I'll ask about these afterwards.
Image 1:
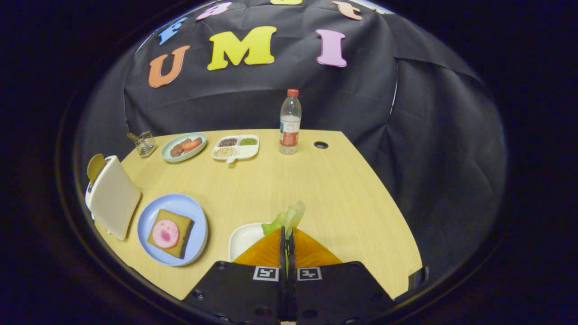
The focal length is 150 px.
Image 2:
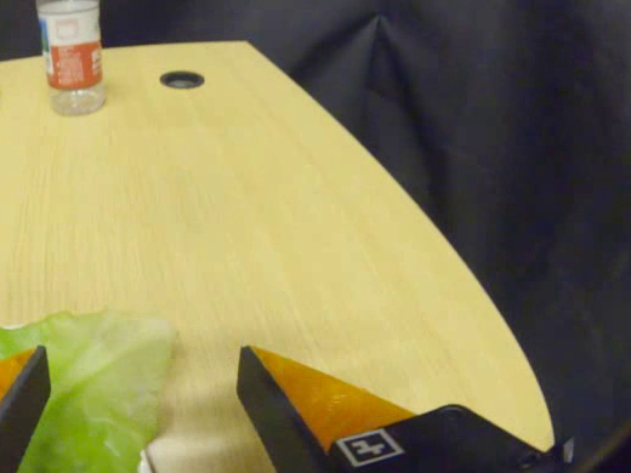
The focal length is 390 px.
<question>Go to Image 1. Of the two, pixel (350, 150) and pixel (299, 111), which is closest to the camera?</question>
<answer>Pixel (299, 111)</answer>
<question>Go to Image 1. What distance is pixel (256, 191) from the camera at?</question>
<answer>Roughly 34.4 cm</answer>
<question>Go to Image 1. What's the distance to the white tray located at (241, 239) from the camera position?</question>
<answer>Roughly 22.5 cm</answer>
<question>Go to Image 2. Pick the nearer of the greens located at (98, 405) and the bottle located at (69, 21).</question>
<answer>The greens</answer>
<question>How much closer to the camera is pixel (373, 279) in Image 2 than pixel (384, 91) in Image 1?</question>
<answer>32.3 cm</answer>
